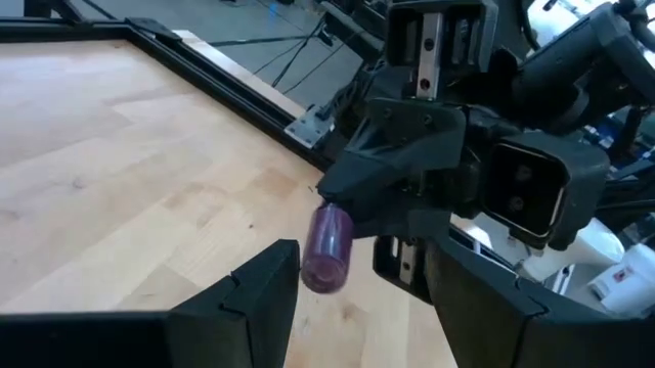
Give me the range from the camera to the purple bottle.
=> 110 mm
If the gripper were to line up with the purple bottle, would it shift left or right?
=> left
